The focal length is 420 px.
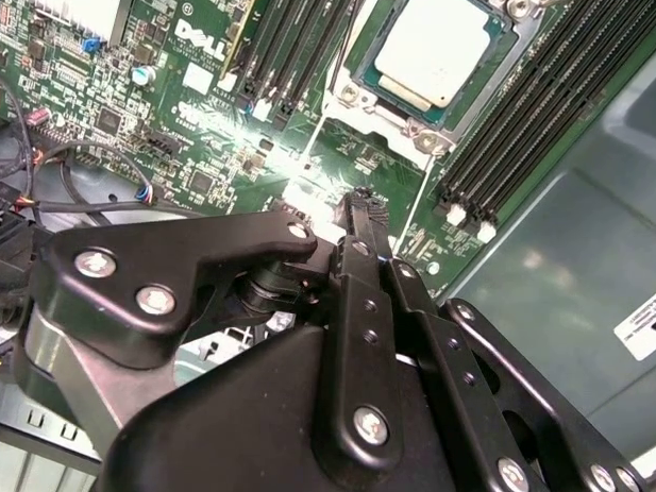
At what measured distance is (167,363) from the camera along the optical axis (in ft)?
0.24

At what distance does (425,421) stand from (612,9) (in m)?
0.21

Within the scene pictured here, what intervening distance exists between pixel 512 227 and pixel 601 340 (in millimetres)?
94

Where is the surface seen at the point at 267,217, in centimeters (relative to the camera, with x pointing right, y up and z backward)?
(-1.7, 0.8, -11.6)

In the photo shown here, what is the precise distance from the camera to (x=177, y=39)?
0.21 m

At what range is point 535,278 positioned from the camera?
0.662 feet

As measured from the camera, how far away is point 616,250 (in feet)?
0.54

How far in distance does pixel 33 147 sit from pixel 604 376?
0.963 feet

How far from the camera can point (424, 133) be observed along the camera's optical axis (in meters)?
0.21

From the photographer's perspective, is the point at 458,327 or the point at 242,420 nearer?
the point at 242,420

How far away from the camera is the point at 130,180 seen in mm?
247

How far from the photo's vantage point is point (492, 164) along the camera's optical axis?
0.729ft

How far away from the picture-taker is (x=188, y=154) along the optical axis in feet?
0.77

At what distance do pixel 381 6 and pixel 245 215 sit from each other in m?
0.14

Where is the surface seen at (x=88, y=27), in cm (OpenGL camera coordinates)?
(-11.4, 10.5, -19.8)

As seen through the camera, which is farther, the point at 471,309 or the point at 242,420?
the point at 471,309

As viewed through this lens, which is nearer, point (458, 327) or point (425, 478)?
point (425, 478)
